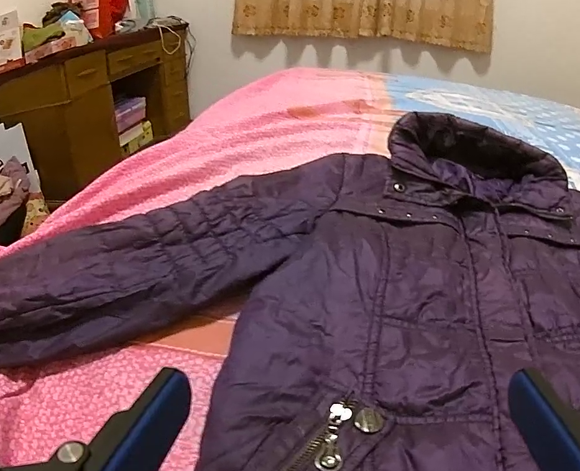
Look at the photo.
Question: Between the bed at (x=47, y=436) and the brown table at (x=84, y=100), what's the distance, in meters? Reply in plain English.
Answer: approx 1.537 m

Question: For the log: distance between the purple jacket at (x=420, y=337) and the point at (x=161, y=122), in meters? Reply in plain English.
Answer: My estimate is 2.151 m.

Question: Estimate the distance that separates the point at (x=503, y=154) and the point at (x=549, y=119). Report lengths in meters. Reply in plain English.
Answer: My estimate is 0.713 m.

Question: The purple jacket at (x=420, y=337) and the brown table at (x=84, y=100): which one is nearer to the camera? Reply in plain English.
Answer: The purple jacket is in front.

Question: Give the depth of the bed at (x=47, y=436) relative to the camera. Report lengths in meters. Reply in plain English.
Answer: It's 0.209 m away.

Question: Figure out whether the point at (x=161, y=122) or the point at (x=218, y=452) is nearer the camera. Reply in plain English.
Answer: The closer one is the point at (x=218, y=452).

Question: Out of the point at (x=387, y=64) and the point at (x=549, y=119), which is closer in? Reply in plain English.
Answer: The nearer one is the point at (x=549, y=119).

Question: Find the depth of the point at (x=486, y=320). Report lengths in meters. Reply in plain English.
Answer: It's 0.254 m away.

